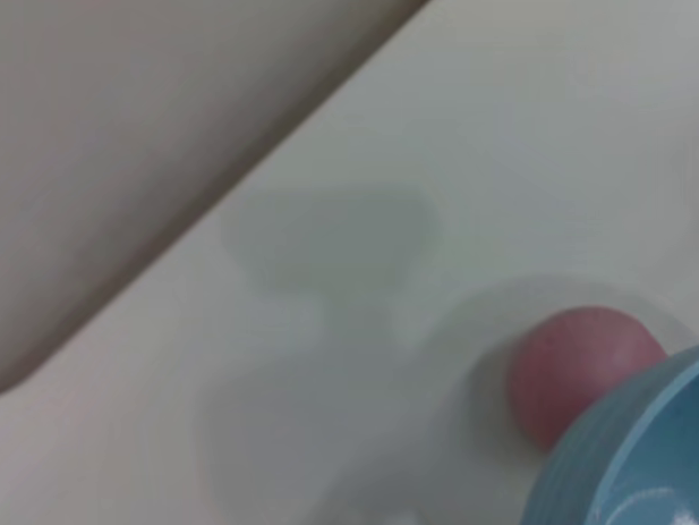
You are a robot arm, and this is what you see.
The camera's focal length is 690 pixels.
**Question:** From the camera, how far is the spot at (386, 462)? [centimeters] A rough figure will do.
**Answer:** 31 cm

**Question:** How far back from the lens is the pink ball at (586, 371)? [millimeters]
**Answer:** 268 mm

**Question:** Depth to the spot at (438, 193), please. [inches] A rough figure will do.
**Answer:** 14 in

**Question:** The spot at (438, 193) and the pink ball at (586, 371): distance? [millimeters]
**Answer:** 120 mm

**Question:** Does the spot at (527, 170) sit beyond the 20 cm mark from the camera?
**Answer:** Yes

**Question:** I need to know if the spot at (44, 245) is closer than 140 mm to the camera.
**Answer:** No

